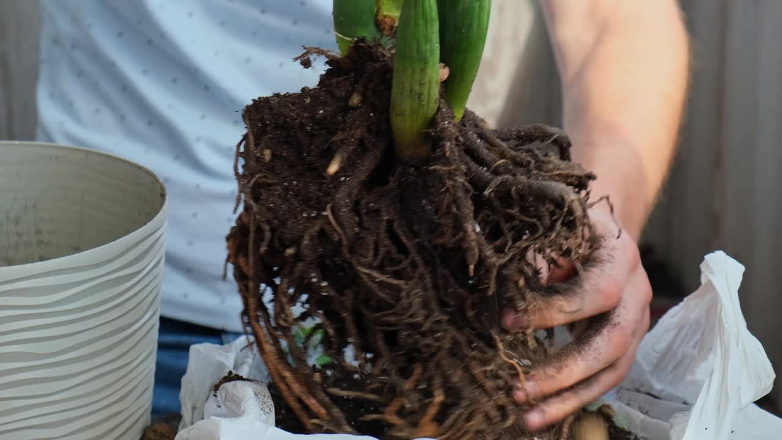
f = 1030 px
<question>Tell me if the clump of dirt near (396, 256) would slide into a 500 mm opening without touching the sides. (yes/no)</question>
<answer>yes</answer>
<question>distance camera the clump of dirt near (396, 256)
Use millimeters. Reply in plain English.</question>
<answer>About 622 mm.</answer>
